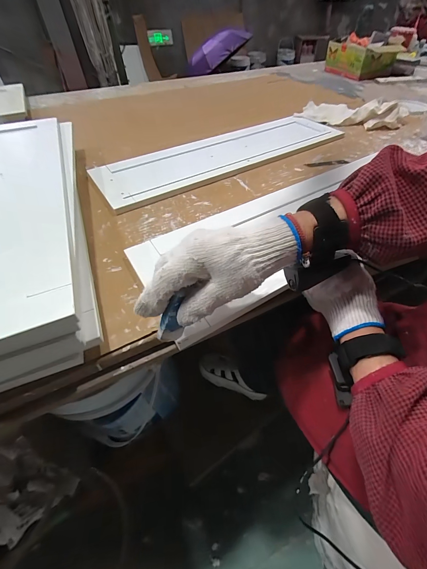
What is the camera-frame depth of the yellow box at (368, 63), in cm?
122.9
